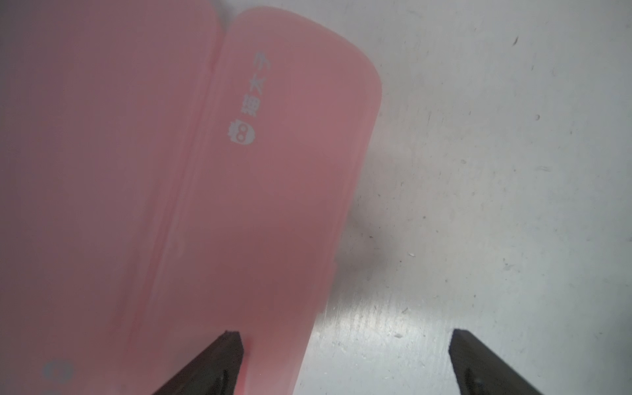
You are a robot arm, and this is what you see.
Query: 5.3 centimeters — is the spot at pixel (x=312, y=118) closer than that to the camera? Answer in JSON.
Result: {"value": false}
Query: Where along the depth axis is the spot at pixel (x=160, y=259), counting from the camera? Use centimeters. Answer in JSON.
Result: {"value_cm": 10.9}
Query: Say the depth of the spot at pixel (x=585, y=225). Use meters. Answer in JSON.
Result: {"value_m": 0.161}
